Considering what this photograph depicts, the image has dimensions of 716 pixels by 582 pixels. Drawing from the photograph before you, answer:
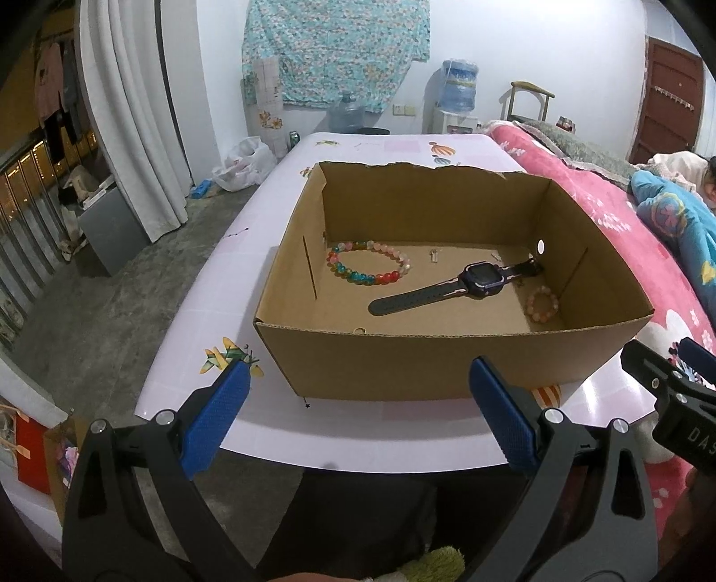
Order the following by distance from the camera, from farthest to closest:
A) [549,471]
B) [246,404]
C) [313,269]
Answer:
[313,269], [246,404], [549,471]

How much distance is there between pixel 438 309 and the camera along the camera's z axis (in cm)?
27.9

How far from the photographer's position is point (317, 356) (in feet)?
0.509

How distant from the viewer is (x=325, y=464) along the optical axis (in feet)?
0.591

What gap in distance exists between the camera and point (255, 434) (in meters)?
0.195

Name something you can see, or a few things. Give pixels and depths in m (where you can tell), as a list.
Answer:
- multicoloured bead bracelet (369,263)
- plain brown cardboard box (448,358): 0.151 m
- dark watch (481,279): 0.286 m
- pale peach bracelet (543,305)

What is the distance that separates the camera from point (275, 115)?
5.341 ft

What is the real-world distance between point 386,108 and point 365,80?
0.912ft

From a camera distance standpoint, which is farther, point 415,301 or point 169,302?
point 169,302

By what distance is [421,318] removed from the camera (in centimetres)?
27.3

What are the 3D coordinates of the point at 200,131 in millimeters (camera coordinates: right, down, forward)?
(-1004, -967, 1323)

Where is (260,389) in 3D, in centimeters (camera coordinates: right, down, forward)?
(-9.0, 9.4, 22.4)

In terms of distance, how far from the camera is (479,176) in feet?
0.922

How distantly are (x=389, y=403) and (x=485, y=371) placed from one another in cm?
14.2

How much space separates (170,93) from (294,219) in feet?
6.026

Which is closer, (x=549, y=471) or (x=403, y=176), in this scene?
(x=549, y=471)

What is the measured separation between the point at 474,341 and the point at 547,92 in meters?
2.489

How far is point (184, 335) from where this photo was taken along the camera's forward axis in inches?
10.30
